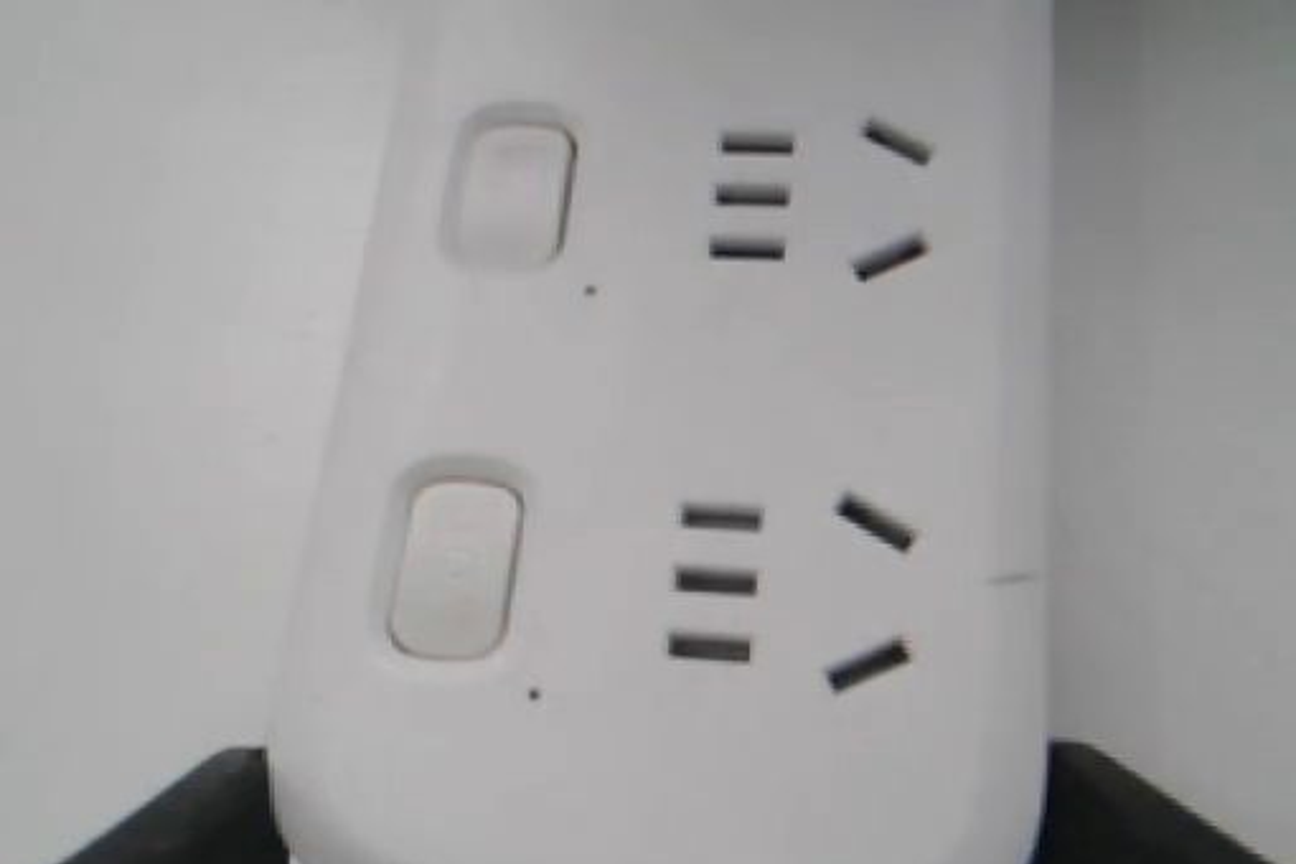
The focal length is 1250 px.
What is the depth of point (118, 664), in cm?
15.0
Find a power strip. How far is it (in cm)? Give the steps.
Pixel: (661, 667)
Edges: (323, 480), (1039, 486)
Size in the image = √((1039 − 323)² + (486 − 480)²) = 716 px
Actual size ≈ 6.9 cm
Depth = focal length × actual size / size in the image = 1250 × 6.9 / 716 = 12.0 cm
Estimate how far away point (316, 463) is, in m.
0.157
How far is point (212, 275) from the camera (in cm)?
16.8
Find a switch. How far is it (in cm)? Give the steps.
Pixel: (448, 616)
Edges: (440, 660), (470, 484)
Size in the image = √((470 − 440)² + (660 − 484)²) = 179 px
Actual size ≈ 1.7 cm
Depth = focal length × actual size / size in the image = 1250 × 1.7 / 179 = 11.9 cm
